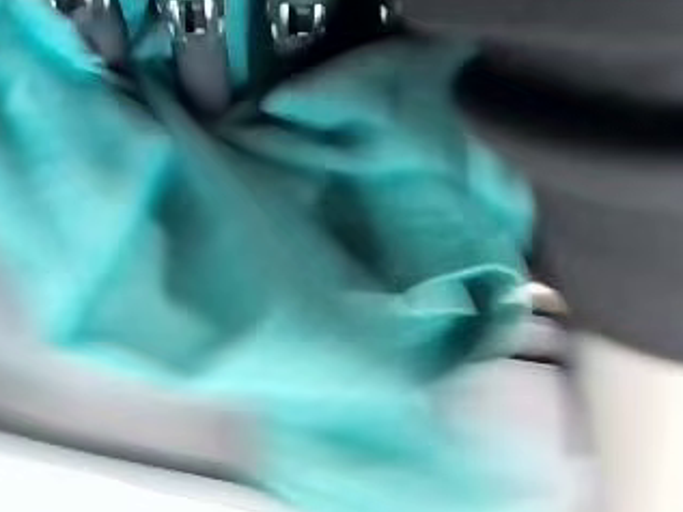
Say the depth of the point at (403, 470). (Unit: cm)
15.5 centimeters

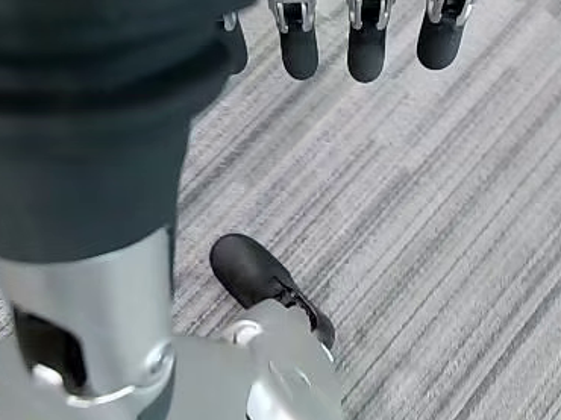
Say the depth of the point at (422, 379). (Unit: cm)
54.2 centimeters

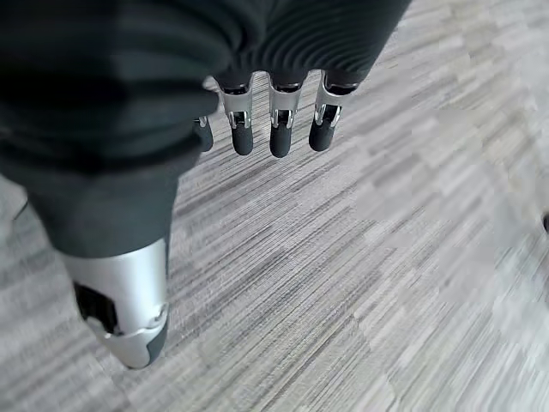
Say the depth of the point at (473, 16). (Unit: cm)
87.5 centimeters

